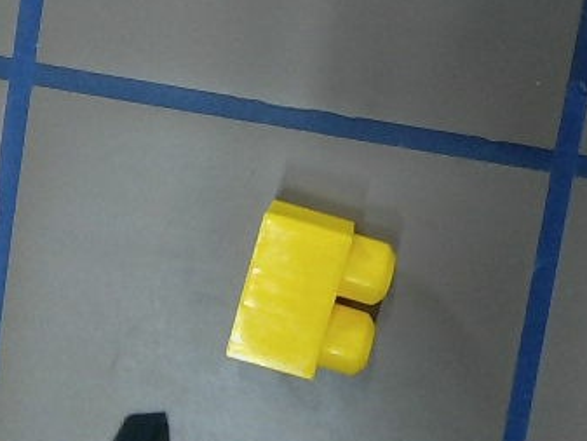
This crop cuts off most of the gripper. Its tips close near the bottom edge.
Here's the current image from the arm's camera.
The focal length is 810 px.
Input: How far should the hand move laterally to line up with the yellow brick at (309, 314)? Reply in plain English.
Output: Probably 34 millimeters left.
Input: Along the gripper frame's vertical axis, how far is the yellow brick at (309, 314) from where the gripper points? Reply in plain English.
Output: The gripper should go 33 millimeters down.
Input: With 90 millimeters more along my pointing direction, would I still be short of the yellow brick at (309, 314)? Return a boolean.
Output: true
